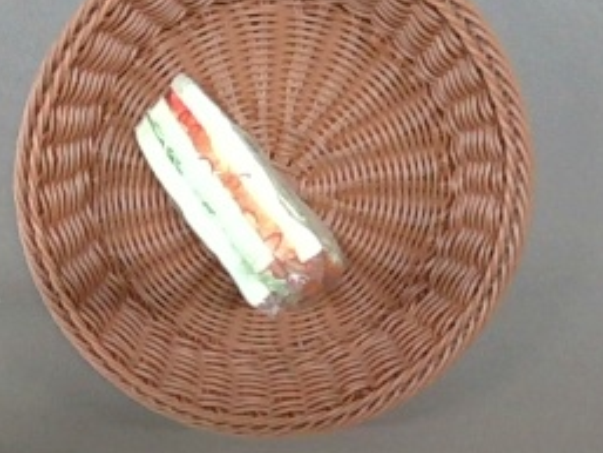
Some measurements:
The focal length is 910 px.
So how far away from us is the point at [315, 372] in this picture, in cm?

57.6 cm

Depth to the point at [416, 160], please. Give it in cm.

57.1 cm

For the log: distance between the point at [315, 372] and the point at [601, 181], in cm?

21.4 cm

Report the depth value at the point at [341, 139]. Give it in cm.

55.7 cm

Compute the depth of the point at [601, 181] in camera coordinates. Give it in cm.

59.5 cm

